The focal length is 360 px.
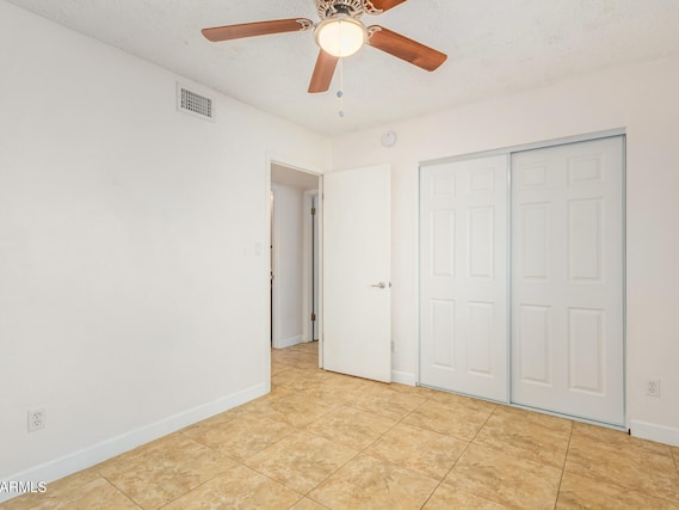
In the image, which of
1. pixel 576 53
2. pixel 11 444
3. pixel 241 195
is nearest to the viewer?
pixel 11 444

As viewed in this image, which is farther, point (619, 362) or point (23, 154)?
point (619, 362)

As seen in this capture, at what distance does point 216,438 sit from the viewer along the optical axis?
241 centimetres

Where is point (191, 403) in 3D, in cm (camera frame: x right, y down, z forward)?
(-109, 109, 265)

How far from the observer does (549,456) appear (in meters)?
2.14

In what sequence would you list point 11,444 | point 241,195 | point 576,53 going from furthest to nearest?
point 241,195, point 576,53, point 11,444

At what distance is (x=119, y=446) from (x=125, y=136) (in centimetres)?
194

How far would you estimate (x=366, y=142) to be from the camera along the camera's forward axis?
3.68 metres

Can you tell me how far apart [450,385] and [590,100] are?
2504 millimetres

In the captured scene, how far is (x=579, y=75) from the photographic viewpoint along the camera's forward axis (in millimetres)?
2556

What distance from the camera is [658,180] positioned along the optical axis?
2304mm

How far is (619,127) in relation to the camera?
2437mm

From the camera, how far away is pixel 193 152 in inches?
105

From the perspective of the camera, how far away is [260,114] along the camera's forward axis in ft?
10.4

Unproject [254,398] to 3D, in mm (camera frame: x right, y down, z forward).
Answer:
(-730, 1234, 3083)

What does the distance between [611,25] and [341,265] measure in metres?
2.69

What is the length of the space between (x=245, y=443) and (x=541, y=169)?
2938mm

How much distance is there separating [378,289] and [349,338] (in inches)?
24.5

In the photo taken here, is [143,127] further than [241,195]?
No

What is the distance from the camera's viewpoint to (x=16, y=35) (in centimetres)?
187

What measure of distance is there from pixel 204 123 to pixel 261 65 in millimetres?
654

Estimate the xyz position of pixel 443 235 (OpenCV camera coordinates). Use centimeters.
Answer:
(95, -17, 324)

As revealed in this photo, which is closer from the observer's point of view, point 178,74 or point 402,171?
point 178,74
